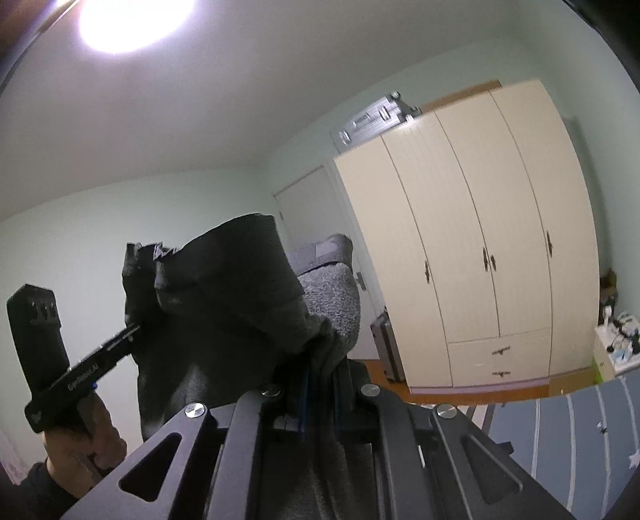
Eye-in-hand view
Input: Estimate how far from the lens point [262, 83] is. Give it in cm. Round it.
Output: Maybe 137 cm.
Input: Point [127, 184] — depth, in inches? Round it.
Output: About 65 in.
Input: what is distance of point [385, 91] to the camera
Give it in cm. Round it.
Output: That's 170 cm.
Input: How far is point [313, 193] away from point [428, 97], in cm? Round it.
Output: My estimate is 151 cm.
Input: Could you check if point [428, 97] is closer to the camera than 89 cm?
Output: no
